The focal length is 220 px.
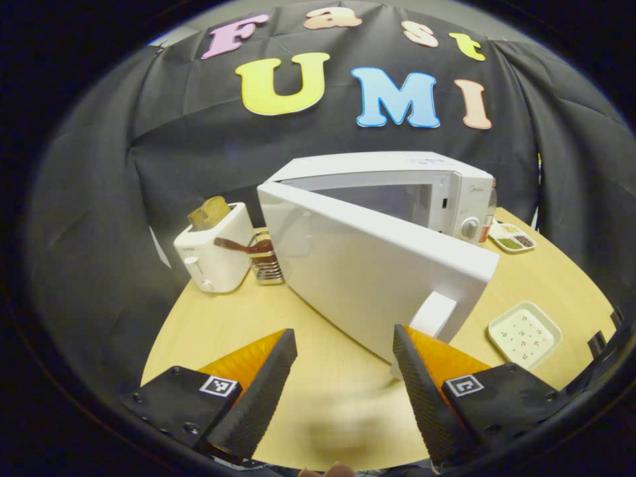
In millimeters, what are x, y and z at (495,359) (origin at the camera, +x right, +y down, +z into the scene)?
(305, 251, 212)

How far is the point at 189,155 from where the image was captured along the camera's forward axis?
66.7 centimetres

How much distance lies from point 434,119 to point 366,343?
935 millimetres

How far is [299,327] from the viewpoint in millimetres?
389

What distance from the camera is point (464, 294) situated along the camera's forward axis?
0.401ft

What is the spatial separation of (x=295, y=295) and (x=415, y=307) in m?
0.343

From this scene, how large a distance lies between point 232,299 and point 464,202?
58.0 centimetres

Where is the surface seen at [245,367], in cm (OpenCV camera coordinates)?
(-4.2, 7.8, 9.0)

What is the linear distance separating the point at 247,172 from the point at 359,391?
820mm

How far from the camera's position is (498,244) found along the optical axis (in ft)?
1.564

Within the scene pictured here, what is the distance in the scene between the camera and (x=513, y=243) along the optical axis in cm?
45.2

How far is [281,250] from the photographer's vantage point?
389 mm

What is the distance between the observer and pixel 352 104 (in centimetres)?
63.7

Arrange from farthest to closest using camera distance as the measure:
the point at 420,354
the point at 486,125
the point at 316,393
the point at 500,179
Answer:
the point at 500,179, the point at 486,125, the point at 316,393, the point at 420,354

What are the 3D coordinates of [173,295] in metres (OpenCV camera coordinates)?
(-0.669, 0.282, 0.766)

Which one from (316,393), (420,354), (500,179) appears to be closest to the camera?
(420,354)

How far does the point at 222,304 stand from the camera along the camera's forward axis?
0.469m

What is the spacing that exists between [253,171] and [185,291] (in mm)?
537

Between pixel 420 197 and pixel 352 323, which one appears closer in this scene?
pixel 352 323

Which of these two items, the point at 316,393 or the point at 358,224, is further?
the point at 316,393

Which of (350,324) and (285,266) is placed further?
(285,266)

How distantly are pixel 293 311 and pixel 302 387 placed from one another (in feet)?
0.625

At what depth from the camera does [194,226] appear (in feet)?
1.602
